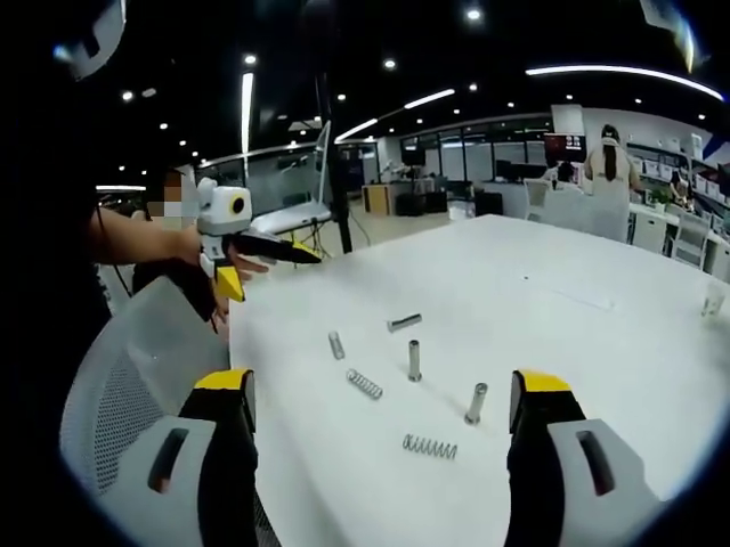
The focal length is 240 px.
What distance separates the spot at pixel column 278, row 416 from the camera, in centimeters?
22.7 centimeters.
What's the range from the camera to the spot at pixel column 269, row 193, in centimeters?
503.8 centimeters.
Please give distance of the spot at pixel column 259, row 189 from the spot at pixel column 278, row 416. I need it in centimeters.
572.7 centimeters.
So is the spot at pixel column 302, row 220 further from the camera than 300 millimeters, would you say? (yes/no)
Yes.
